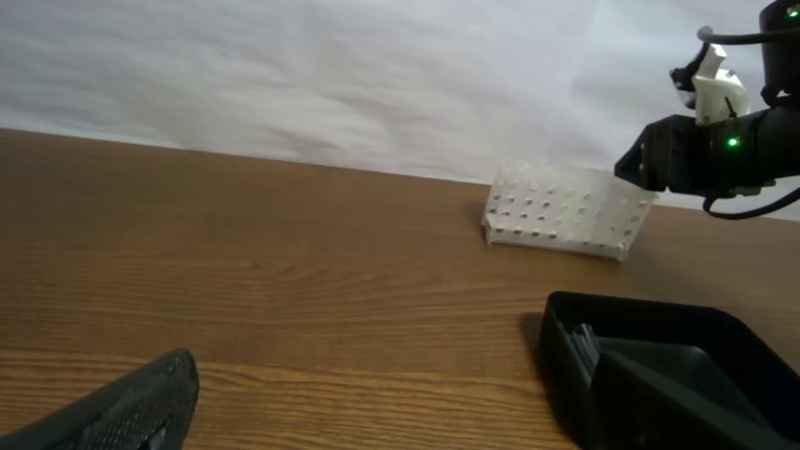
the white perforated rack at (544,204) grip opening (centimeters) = 10
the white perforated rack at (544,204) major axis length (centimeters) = 19
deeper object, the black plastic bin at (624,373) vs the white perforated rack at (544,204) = white perforated rack
